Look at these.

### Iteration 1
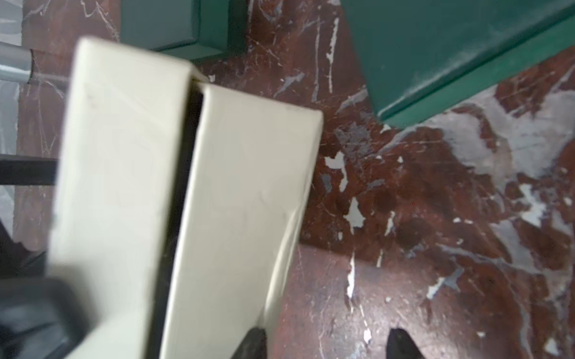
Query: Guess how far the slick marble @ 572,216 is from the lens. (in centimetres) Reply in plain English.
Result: It's about 9.0cm away.
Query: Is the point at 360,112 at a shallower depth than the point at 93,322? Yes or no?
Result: No.
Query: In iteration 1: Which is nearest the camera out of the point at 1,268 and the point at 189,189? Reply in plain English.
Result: Going with the point at 189,189.

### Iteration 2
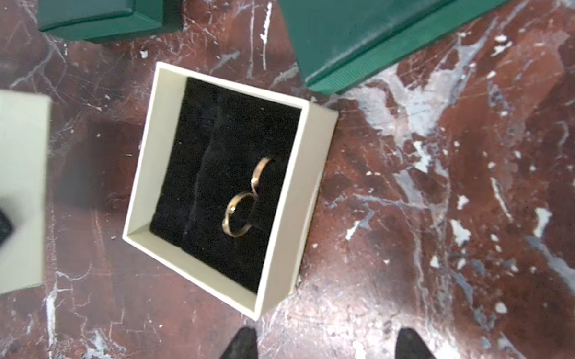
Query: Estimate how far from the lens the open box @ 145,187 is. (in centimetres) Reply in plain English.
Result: It's 17.0cm away.
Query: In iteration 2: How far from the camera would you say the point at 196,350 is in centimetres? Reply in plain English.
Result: Around 19.8cm.
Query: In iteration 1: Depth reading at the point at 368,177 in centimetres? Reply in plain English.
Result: Its depth is about 13.7cm.
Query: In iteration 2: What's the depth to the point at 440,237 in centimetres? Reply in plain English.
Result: I'd estimate 12.9cm.
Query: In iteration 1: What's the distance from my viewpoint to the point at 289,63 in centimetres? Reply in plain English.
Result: It's 16.6cm away.
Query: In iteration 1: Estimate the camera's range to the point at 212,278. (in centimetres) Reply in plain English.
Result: It's about 8.9cm away.
